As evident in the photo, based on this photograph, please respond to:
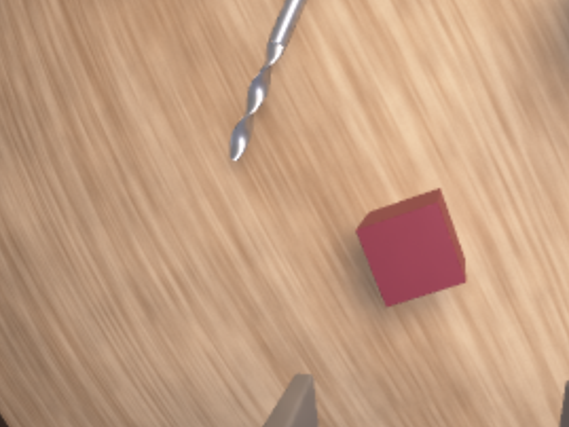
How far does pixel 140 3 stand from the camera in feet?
0.90

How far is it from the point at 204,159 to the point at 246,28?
7.0cm

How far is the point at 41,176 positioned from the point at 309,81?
18.1 cm

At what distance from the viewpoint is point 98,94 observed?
0.29 metres

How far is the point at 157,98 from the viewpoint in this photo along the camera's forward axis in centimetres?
28.1

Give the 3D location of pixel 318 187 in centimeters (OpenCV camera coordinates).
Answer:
(1.7, -1.3, 26.4)

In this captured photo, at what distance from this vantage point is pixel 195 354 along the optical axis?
30.8 cm

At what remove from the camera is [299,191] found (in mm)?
267

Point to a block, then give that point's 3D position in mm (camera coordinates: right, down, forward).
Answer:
[413, 248], at (54, 15, 218)

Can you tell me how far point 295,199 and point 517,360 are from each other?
5.60 inches

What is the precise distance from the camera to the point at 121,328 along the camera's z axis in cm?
32.1

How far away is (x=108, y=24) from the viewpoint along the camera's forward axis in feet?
0.92

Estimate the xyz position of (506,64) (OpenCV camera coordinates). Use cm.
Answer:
(9.9, -7.0, 22.4)

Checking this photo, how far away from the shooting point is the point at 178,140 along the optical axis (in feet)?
0.92
